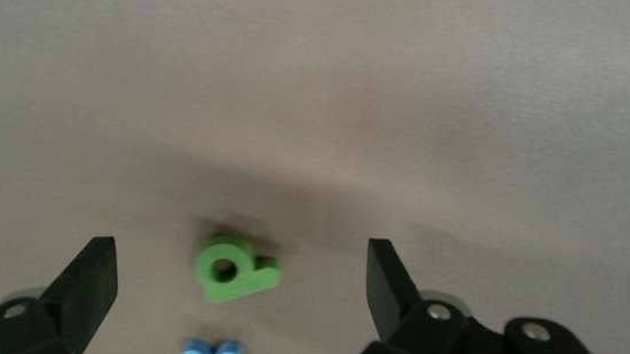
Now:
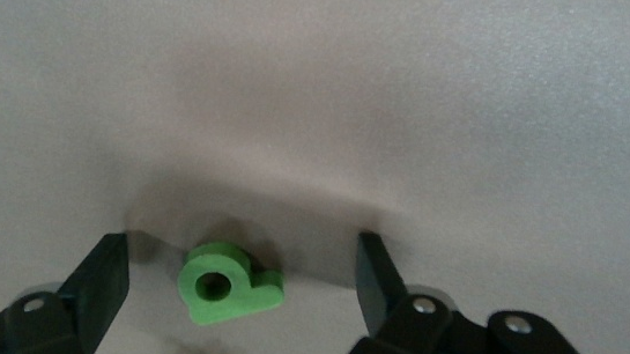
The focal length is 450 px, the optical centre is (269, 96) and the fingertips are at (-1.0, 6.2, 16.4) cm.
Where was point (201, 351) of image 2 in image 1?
[218, 327]
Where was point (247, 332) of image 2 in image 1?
[255, 310]
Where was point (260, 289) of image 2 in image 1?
[261, 272]
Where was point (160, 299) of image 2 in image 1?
[179, 281]
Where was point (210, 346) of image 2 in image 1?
[225, 322]
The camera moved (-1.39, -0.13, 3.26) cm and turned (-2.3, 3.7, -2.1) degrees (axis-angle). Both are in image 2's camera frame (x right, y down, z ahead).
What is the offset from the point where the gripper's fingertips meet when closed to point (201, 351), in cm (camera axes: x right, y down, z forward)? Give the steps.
Match in image 1: (218, 327)
Lens distortion: small
Without the rotation = (218, 327) rotated by (2.3, -3.7, 2.1) degrees = (182, 304)
Disparity in y = 304 - 351 = -47 px
Pixels from centre = 304 - 96 = 208 px
Depth = (focal length · move down - pixels from centre · move ahead) / disparity = (450 · (-0.13) - 208 · 3.26) / (-47) = (-58.5 - 678.08) / (-47) = -736.58 / (-47) = 15.7 cm
Right of the camera = (x - centre x) · depth / focal length = (201 - 269) · 15.7 / 450 = -2.4 cm
Down from the camera = (y - centre y) · depth / focal length = (351 - 96) · 15.7 / 450 = 8.9 cm
From the fingertips = (right, down, depth) - fingertips = (-2.4, 8.9, 15.7) - (-1.0, 6.2, 16.4) = (-1.4, 2.7, -0.7) cm
Is that point where the fingertips would close? no
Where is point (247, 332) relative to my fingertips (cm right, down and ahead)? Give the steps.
Match in image 1: (255, 310)
Lens distortion: small
Without the rotation = (255, 310) rotated by (2.3, -3.7, 2.1) degrees = (219, 288)
Disparity in y = 288 - 332 = -44 px
Pixels from centre = 288 - 96 = 192 px
Depth = (focal length · move down - pixels from centre · move ahead) / disparity = (450 · (-0.13) - 192 · 3.26) / (-44) = (-58.5 - 625.92) / (-44) = -684.42 / (-44) = 15.6 cm
Right of the camera = (x - centre x) · depth / focal length = (247 - 269) · 15.6 / 450 = -0.8 cm
Down from the camera = (y - centre y) · depth / focal length = (332 - 96) · 15.6 / 450 = 8.2 cm
From the fingertips = (right, down, depth) - fingertips = (-0.8, 8.2, 15.6) - (-1.0, 6.2, 16.4) = (0.2, 2.0, -0.8) cm
Is that point where the fingertips would close? no
